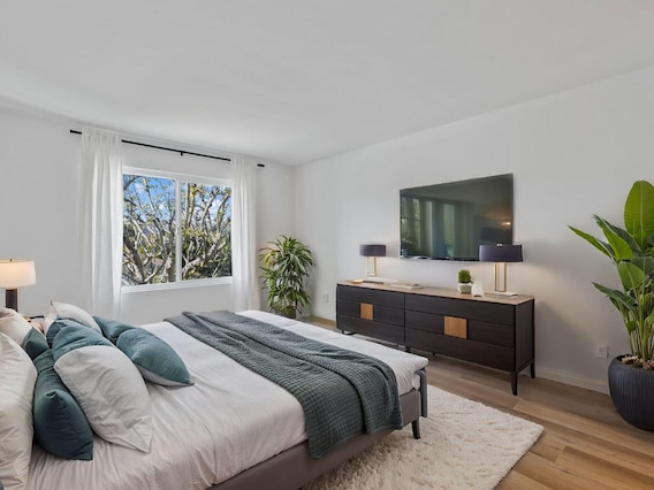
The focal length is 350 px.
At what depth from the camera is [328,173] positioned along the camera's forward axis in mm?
5438

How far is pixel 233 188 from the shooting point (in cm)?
519

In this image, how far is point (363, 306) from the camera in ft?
13.6

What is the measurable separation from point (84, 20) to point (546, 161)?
374 cm

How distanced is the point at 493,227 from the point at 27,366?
3662 millimetres

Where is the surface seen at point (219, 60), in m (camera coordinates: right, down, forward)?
(-0.79, -1.36, 2.58)

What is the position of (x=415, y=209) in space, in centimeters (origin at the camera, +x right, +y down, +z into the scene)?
(108, -43, 426)

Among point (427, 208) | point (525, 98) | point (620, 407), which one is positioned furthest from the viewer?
point (427, 208)

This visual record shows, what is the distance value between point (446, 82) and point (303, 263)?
332 centimetres

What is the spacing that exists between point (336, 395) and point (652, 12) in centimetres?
290

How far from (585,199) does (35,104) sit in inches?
203

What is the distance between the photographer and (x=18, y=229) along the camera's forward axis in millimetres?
3623

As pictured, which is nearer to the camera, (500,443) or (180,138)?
(500,443)

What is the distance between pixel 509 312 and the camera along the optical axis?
2.93 meters

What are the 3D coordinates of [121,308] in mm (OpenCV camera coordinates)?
(-2480, 774, 4227)

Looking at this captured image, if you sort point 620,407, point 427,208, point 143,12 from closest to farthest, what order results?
point 143,12, point 620,407, point 427,208

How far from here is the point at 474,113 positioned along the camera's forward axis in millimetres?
3653

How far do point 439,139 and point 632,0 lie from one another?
2.12 metres

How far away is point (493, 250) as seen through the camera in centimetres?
321

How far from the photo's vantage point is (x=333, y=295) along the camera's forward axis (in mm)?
5433

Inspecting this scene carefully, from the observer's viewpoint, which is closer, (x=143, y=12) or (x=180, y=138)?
(x=143, y=12)

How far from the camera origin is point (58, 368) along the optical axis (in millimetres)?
1442

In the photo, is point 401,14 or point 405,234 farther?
point 405,234
